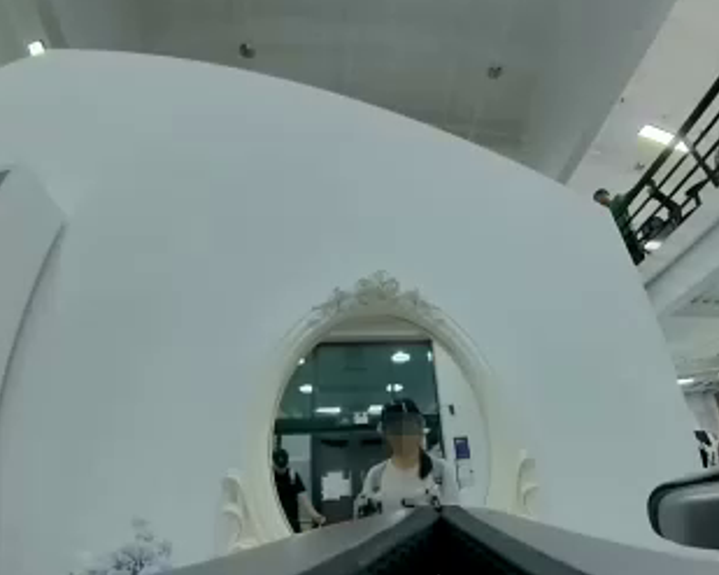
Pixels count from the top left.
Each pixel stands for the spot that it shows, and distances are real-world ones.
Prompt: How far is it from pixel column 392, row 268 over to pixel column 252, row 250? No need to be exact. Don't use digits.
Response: three hundred fifty-six millimetres

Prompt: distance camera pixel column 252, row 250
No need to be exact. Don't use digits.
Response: nine hundred millimetres

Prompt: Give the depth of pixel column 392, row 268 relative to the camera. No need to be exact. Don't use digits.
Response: eight hundred sixty-five millimetres

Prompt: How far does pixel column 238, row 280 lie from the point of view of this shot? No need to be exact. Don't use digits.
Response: eight hundred fifty-one millimetres

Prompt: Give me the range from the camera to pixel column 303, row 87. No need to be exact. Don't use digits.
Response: one thousand three hundred eighty-nine millimetres

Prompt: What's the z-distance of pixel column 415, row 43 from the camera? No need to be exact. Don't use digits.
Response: three thousand five hundred eighty-one millimetres

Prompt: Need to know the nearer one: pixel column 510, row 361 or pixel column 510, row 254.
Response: pixel column 510, row 361

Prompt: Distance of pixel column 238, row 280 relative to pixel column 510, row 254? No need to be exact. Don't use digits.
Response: seven hundred eighteen millimetres

